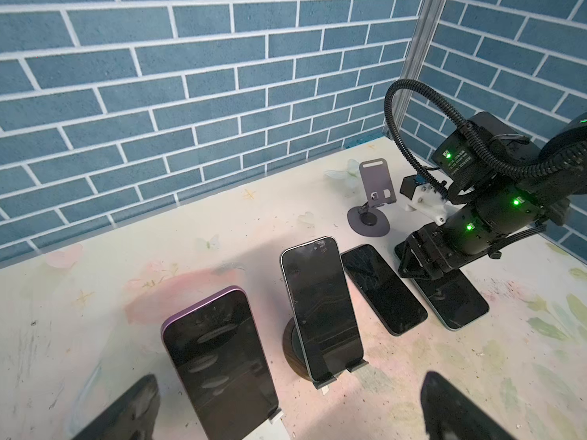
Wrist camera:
Left or right: where is the purple phone @ (209, 336) relative to the jaws?
Left.
How far left or right should I steer the arm to line up with the black phone @ (401, 313)?
6.6 inches right.
Would a 6 inches advance of the TCP along its approach vector fall short of the black phone @ (401, 313)? (Y/N)
Y.
So how far away from us is the purple phone @ (209, 336) in this picture?
Around 8.5 inches.
